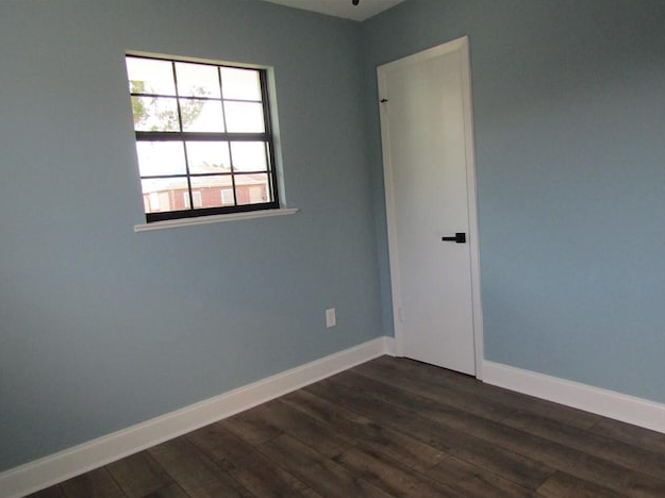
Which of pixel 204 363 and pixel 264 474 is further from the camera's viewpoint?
pixel 204 363

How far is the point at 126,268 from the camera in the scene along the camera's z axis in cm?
254

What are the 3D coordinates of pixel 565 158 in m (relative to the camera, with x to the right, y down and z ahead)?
(1.23, -0.48, 2.56)

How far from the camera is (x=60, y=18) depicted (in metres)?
2.30

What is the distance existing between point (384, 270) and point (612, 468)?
198 cm

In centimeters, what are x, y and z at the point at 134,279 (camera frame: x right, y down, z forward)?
(-105, 16, 257)

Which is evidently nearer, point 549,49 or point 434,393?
point 549,49

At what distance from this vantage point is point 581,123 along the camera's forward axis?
2.48 m

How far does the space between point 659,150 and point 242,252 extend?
224cm

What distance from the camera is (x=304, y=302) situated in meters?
3.32

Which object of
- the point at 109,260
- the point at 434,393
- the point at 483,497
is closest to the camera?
the point at 483,497

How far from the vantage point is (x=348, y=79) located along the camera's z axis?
11.5 feet

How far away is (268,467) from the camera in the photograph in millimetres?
2367

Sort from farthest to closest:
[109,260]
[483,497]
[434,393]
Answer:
[434,393]
[109,260]
[483,497]

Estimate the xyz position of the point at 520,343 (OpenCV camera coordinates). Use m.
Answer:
(1.13, 0.57, 2.92)

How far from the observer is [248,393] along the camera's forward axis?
3.04m

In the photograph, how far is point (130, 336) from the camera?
257 centimetres

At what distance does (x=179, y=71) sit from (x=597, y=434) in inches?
116

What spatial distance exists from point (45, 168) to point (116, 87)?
0.55 metres

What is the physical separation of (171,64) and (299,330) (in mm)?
1832

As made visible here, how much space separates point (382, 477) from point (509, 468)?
0.57m

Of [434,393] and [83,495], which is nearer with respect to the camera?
[83,495]

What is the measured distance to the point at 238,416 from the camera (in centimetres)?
294
